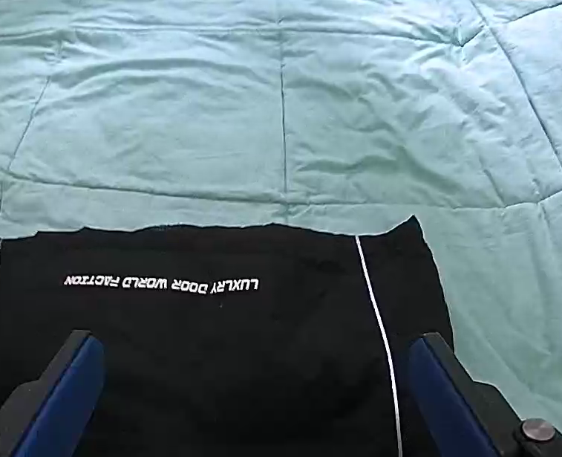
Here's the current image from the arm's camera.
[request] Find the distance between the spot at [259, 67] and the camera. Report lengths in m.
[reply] 0.654m
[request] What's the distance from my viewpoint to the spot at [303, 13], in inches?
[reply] 28.3in
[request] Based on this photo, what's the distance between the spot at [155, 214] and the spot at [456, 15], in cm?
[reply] 62.2cm
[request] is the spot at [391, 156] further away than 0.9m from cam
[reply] no
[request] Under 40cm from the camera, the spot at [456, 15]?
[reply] no
